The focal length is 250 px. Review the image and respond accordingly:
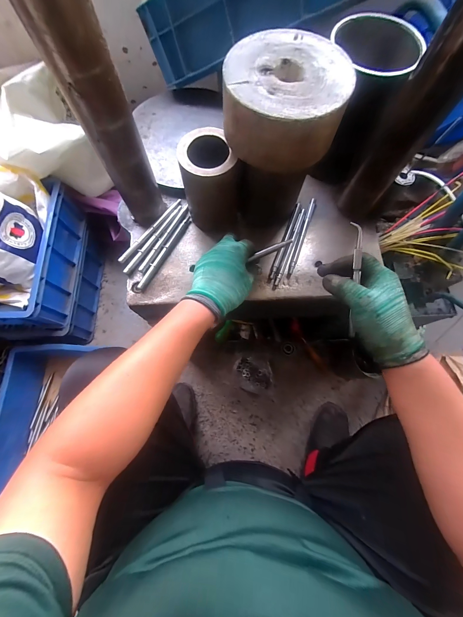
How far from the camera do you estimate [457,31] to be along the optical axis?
24.4 centimetres

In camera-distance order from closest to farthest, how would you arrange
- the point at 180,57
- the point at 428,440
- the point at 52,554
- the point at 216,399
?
1. the point at 52,554
2. the point at 428,440
3. the point at 180,57
4. the point at 216,399

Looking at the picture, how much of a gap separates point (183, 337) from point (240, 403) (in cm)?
54.1

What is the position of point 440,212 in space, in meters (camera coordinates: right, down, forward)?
(0.413, -0.190, 0.497)

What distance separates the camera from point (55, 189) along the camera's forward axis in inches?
26.67

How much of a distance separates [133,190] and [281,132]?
0.773 ft

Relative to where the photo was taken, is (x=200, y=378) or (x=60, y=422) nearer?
(x=60, y=422)

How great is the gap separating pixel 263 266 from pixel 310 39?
0.955 ft

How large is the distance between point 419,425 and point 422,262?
1.267 ft

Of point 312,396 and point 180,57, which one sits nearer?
point 180,57

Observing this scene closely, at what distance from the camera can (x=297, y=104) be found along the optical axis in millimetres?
266

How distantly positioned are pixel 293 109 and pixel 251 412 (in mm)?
753

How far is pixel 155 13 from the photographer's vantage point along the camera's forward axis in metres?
0.442

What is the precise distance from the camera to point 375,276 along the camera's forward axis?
1.020ft

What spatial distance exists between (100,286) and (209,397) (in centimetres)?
54.5

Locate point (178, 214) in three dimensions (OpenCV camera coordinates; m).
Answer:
(-0.099, -0.176, 0.469)

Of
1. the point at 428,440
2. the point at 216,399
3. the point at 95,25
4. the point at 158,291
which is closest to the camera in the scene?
the point at 95,25

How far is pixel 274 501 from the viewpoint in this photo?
1.141 feet

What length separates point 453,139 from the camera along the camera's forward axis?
54.5cm

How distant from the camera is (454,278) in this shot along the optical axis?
55.9 cm

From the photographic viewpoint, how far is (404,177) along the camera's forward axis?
16.83 inches

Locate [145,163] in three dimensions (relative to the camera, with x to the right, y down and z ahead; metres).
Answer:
(-0.131, -0.221, 0.382)
